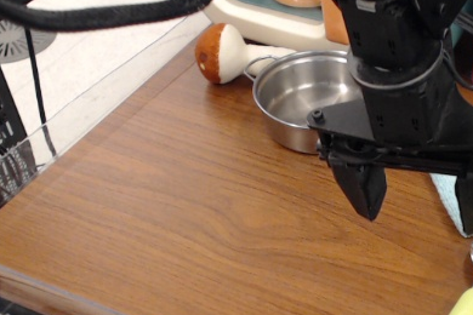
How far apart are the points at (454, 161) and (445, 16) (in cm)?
8.1
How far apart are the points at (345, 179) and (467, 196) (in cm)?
6.2
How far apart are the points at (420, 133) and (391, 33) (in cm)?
5.8
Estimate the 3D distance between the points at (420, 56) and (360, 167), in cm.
8.0
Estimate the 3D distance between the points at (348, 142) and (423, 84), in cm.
6.9
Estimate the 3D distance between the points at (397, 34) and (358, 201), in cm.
12.0
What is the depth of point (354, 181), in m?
0.364
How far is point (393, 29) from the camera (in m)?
0.276
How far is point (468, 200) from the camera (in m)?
0.349
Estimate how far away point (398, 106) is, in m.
0.313
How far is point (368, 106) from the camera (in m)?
0.319
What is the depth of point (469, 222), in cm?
36.6
